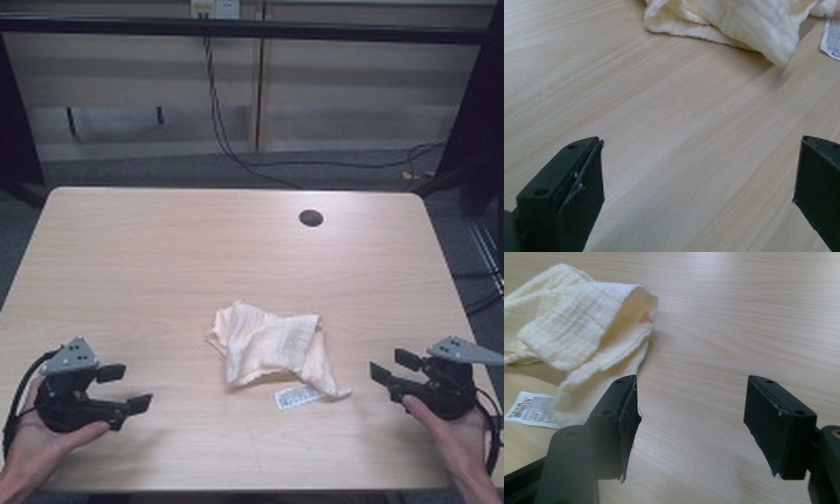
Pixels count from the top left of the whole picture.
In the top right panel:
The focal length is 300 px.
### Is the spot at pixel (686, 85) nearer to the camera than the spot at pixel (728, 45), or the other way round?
spot at pixel (686, 85)

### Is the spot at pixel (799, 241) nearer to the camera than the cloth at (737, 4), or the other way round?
spot at pixel (799, 241)

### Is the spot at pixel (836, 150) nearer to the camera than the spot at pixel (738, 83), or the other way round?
spot at pixel (836, 150)

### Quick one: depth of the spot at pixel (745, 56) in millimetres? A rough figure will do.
232

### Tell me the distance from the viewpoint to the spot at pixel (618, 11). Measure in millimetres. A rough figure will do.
232

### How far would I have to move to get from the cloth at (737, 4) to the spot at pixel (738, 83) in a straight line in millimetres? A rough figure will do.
54

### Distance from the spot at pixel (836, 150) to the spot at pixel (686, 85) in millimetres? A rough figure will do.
125

